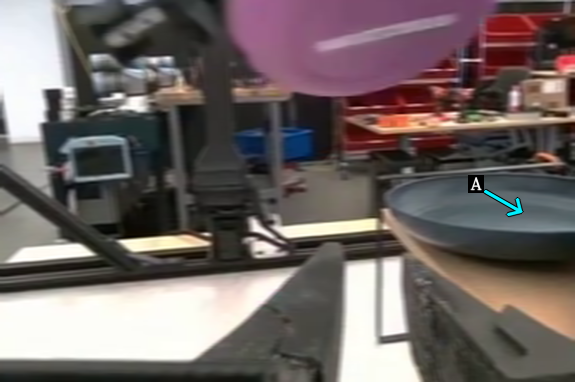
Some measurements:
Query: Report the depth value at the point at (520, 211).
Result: 418 millimeters
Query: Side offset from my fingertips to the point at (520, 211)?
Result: Right 163 millimeters
